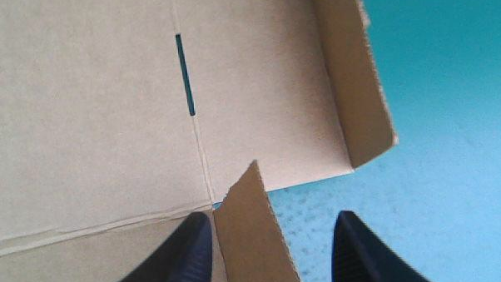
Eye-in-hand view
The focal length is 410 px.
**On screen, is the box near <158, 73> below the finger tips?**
no

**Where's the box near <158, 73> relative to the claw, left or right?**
left

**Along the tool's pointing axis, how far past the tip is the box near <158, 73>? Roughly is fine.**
roughly 17 cm

